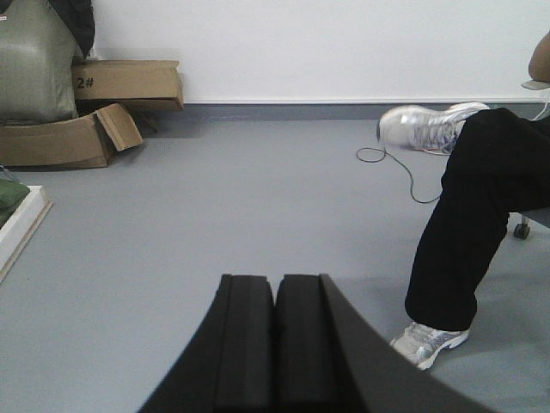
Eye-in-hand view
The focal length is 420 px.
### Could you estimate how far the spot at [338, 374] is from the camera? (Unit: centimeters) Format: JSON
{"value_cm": 8.8}

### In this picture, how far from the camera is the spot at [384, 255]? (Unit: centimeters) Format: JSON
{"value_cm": 150.3}

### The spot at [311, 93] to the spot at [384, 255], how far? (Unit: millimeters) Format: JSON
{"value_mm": 1239}

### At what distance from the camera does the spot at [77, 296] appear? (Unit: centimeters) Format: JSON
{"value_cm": 131.4}

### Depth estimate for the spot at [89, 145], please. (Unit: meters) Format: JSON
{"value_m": 1.926}

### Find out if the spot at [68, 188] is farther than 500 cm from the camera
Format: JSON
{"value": false}

